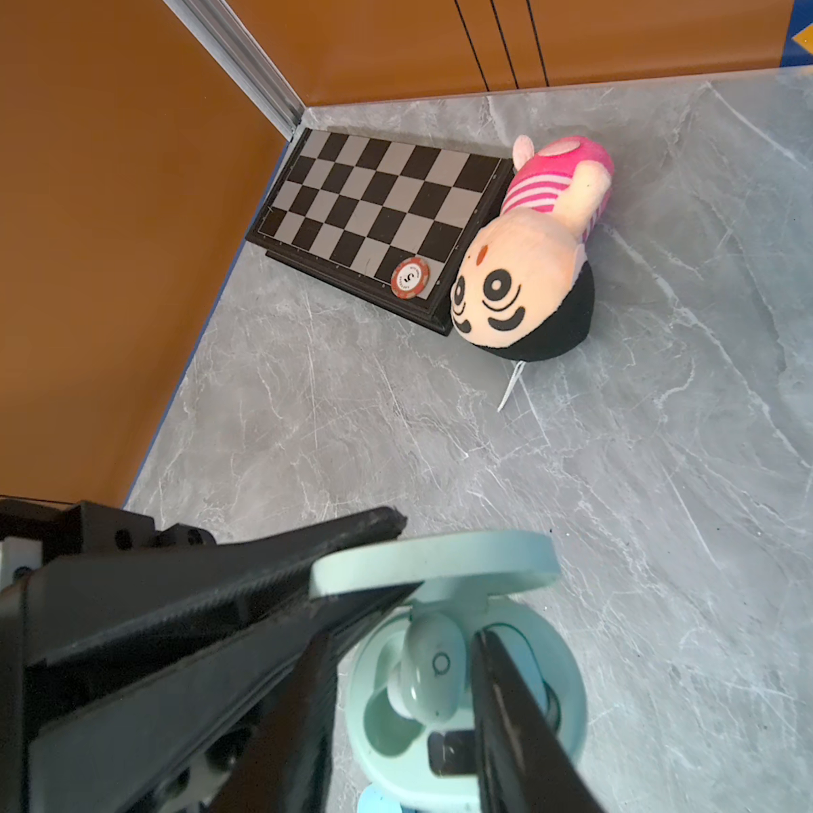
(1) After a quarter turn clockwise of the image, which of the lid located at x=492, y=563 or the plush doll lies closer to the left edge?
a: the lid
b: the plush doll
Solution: a: the lid
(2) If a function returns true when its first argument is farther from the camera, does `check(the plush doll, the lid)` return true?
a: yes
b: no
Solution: a: yes
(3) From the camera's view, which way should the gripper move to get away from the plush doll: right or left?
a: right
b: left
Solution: b: left
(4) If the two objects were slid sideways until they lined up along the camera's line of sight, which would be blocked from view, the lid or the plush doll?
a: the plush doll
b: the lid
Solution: a: the plush doll
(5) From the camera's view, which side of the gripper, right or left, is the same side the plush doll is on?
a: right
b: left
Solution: a: right
